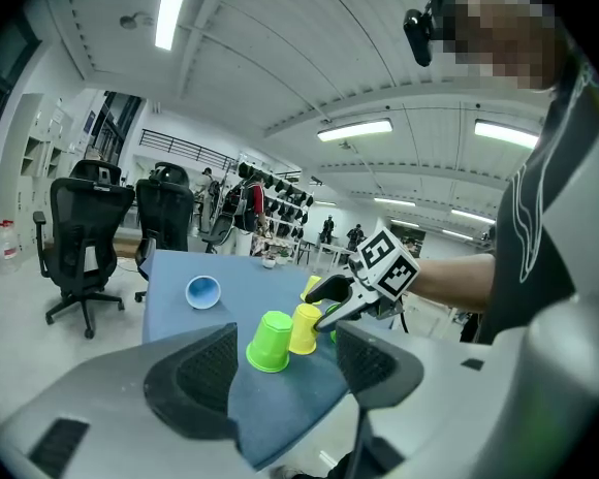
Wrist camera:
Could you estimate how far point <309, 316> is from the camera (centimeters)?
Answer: 25.3 cm
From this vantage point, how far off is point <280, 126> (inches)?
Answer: 106.8 in
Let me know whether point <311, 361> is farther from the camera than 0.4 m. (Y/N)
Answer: N
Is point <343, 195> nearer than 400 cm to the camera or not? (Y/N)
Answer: N
